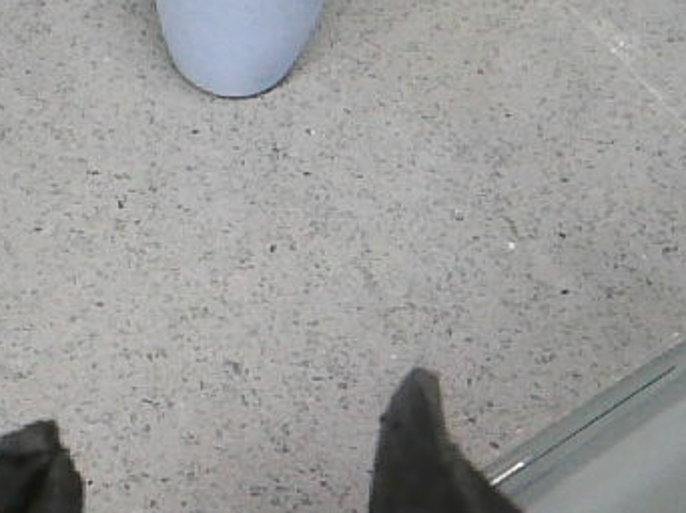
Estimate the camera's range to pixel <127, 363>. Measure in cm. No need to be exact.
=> Close to 35 centimetres.
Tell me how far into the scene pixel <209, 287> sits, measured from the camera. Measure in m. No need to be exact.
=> 0.37 metres.
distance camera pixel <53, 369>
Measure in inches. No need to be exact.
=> About 13 inches.
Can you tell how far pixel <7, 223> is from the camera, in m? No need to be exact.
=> 0.37 metres or so.
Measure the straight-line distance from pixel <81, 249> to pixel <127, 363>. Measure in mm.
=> roughly 51 millimetres
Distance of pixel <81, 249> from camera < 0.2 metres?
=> No
